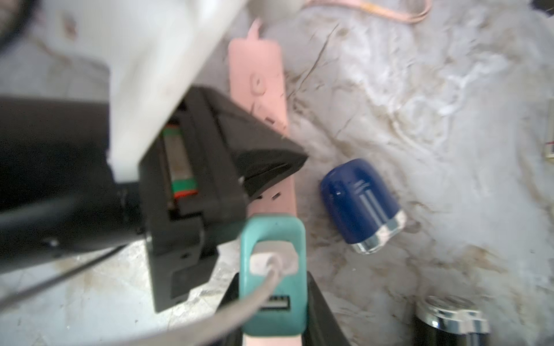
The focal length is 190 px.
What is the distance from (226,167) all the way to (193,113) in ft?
0.091

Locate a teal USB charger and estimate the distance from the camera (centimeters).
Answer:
(293, 288), 7.0 centimeters

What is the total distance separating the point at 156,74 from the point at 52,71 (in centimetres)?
19.2

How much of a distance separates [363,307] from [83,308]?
0.734ft

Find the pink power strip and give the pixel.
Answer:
(263, 89)

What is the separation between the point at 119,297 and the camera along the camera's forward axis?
0.475 ft

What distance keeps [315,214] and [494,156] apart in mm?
233

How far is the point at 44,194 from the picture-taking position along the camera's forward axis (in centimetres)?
5.4

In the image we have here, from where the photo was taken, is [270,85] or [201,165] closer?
[201,165]

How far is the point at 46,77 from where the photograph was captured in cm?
15.4

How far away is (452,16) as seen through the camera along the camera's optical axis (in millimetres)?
244

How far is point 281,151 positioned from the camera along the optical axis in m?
0.107

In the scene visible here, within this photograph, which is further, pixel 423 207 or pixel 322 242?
pixel 423 207

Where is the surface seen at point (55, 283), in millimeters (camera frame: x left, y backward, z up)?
(156, -139, -75)

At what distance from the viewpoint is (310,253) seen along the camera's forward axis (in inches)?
6.86

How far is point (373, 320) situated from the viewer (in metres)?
0.177

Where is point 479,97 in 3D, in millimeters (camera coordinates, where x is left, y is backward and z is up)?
(-252, -236, 85)

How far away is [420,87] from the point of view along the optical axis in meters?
0.221

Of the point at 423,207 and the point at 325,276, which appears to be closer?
the point at 325,276
